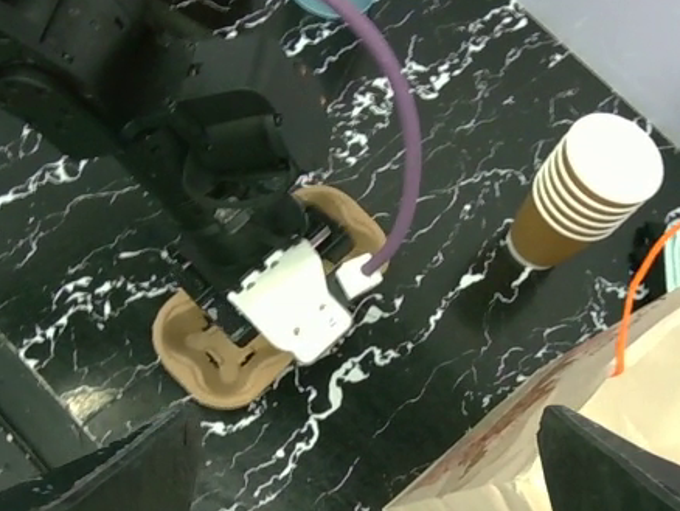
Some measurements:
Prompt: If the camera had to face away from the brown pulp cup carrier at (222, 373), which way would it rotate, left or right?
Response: right

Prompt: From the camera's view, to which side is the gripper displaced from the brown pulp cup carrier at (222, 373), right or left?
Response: right

